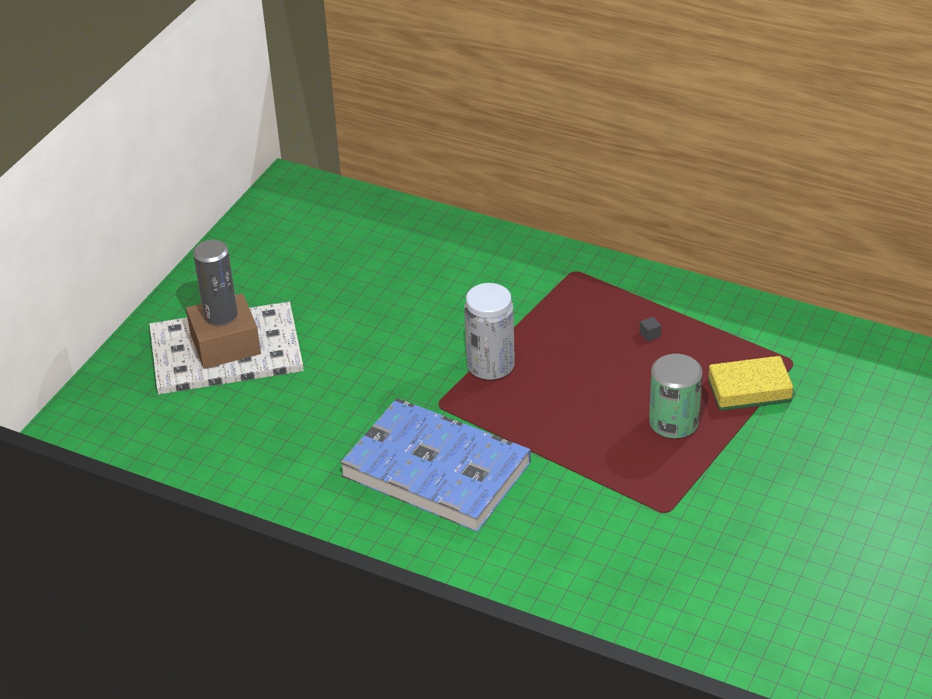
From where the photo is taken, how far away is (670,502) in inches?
104.10

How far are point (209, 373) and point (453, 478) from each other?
0.457 metres

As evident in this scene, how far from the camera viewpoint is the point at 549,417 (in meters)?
2.783

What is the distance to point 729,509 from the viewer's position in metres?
2.633

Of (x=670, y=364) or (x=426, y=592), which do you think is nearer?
(x=426, y=592)

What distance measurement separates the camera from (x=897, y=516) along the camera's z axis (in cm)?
261.2

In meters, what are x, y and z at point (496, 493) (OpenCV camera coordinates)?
(0.044, 0.206, 2.642)

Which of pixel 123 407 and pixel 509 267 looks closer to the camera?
pixel 123 407

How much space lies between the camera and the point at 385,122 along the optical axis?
3465 millimetres

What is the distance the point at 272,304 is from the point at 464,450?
47.3 cm

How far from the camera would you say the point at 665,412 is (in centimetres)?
270.7

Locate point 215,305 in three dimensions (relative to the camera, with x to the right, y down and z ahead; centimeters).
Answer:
(-38.4, -6.7, 282.8)

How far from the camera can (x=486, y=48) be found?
10.646ft

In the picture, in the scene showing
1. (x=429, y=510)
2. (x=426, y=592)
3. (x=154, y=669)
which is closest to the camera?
(x=426, y=592)

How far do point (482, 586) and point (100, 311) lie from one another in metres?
0.806

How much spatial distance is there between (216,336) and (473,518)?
0.528 metres

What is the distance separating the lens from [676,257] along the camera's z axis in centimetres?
334.8
